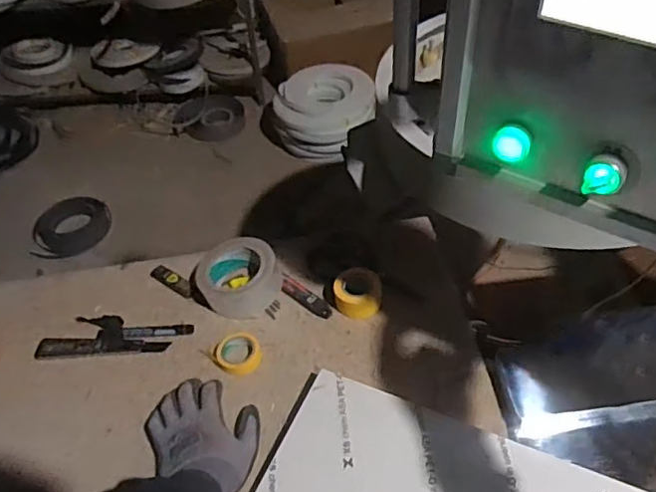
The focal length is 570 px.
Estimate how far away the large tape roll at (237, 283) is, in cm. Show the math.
Edge pixels: (193, 278), (282, 278)
Real span across the view ~ 12.7 cm
Span in the image = 282 - 193 = 89 px
Depth = focal length * real span / span in the image = 570 * 12.7 / 89 = 81.3 cm
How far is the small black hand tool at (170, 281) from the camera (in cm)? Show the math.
Edge pixels: (151, 270), (191, 294)
Real span across the view ~ 7.0 cm
Span in the image = sqrt((191 - 151)**2 + (294 - 270)**2) = 47 px
Depth = focal length * real span / span in the image = 570 * 7.0 / 47 = 84.9 cm
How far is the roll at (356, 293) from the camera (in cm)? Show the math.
Edge pixels: (356, 267), (356, 319)
Real span across the view ~ 7.3 cm
Span in the image = 319 - 267 = 52 px
Depth = focal length * real span / span in the image = 570 * 7.3 / 52 = 80.0 cm
